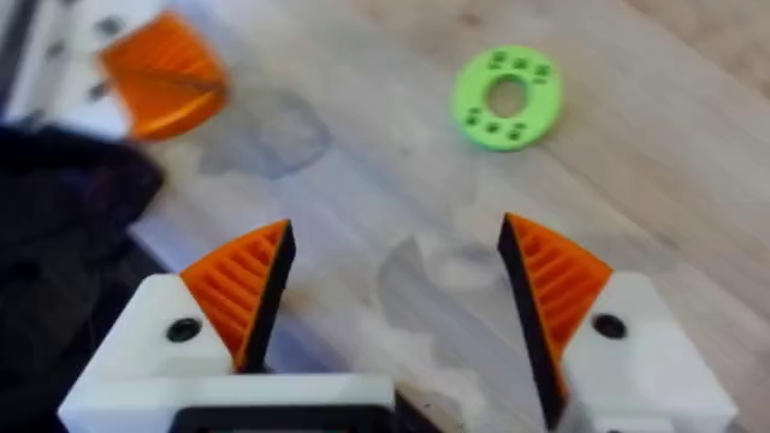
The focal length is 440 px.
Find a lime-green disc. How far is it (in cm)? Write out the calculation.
Position in the image: (511, 61)
Edge pixels: (452, 98), (561, 98)
Size in pixels = 561 - 452 = 109 px
Actual size ≈ 8.9 cm
Distance = focal length * actual size / size in pixels = 440 * 8.9 / 109 = 35.9 cm
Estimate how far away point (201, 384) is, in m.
0.148
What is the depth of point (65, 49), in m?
0.266
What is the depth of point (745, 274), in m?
0.353
